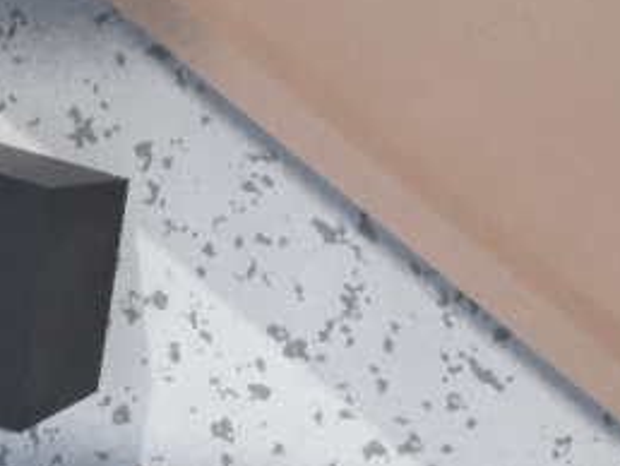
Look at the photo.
> What's the depth to the point at (x=474, y=97)? Use inches.
4.7 inches.
> Camera-to-point at (x=6, y=390) range? Use inches.
Close to 5.0 inches.
> How far back from the lens is the point at (x=525, y=354)? Use inches.
The point at (x=525, y=354) sits about 4.9 inches away.
> If you measured straight from the point at (x=6, y=390) to the point at (x=380, y=287) with a ruler, what would you get? Use inches.
Straight line: 2.3 inches.
> Checking: how far is the point at (x=592, y=239) from my camera right now? Use inches.
I'd estimate 4.6 inches.
> what is distance of the point at (x=582, y=8) to the camera
Use inches.
I'd say 4.5 inches.
